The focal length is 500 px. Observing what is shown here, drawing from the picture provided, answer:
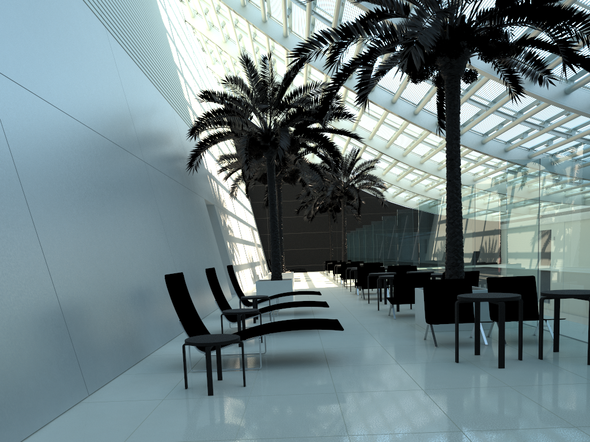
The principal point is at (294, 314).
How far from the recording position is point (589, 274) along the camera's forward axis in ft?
21.6

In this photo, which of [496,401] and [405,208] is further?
[405,208]

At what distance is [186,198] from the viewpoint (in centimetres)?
1294

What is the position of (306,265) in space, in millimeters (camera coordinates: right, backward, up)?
(911, -38745, 3766)

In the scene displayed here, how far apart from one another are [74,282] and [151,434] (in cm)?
231

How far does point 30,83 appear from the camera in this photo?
5.56 m

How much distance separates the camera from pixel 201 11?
22835 mm

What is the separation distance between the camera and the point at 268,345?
7492mm

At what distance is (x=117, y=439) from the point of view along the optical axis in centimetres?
374

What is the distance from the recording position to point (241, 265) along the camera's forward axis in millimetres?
21136

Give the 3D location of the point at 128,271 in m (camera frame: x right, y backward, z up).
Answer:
(-2.36, -7.09, 0.61)

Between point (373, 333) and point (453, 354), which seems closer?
point (453, 354)

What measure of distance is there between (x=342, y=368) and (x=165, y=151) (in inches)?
327

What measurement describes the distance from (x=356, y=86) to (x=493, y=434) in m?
5.36

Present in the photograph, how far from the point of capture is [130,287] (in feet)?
23.0

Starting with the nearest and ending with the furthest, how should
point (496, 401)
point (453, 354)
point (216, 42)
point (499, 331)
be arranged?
1. point (496, 401)
2. point (499, 331)
3. point (453, 354)
4. point (216, 42)

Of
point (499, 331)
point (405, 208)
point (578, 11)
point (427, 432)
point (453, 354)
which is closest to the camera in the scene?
point (427, 432)

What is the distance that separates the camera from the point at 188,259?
1118 cm

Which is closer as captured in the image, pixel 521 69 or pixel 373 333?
pixel 373 333

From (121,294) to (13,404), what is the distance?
2957 mm

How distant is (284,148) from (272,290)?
12.3 feet

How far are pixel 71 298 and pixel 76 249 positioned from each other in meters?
0.71

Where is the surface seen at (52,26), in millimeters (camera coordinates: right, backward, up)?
(-3215, -6650, 3812)
